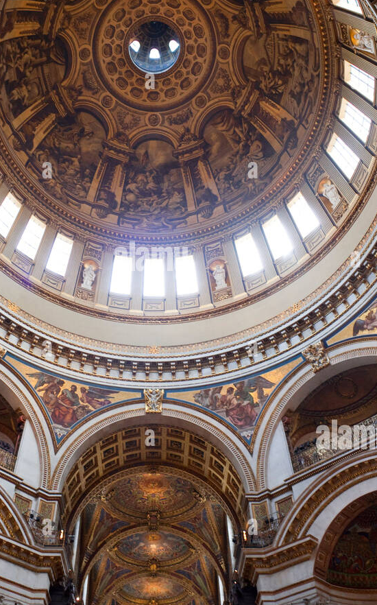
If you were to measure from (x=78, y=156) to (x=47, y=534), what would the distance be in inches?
707

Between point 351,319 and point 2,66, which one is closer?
point 351,319

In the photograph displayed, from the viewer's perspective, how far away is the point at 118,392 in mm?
21170

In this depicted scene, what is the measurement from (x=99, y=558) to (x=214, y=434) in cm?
1337

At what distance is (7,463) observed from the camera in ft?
58.8

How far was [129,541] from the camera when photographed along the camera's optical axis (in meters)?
29.7

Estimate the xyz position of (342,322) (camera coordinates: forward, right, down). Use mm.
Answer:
(19591, 5150, 674)

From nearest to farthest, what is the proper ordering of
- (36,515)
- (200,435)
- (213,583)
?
(36,515) < (200,435) < (213,583)

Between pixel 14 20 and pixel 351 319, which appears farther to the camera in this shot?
pixel 14 20

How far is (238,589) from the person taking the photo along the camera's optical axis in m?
17.7

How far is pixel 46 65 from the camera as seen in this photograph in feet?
86.0

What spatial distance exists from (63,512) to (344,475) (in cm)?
915

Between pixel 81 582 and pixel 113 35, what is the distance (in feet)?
85.5

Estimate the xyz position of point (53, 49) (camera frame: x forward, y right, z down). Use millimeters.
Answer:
(26296, -6381, -11903)

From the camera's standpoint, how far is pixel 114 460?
2206 centimetres

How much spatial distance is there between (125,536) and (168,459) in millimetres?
7355

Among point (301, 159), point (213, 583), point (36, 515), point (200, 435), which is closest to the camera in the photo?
point (36, 515)

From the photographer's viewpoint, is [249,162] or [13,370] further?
[249,162]

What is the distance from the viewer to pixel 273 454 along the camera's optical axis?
19.0m

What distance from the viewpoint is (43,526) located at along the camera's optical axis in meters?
16.9

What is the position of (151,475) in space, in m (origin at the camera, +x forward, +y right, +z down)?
(24.84, -1.61, 7.48)

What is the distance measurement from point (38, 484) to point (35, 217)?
12.3m

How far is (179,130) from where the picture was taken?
1162 inches
